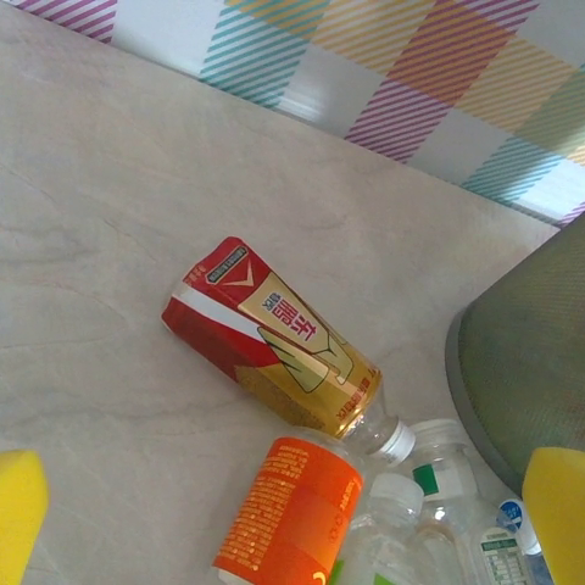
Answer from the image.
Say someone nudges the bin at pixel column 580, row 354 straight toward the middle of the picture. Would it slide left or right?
left
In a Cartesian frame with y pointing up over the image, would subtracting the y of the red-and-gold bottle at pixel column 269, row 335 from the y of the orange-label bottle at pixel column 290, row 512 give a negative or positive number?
negative
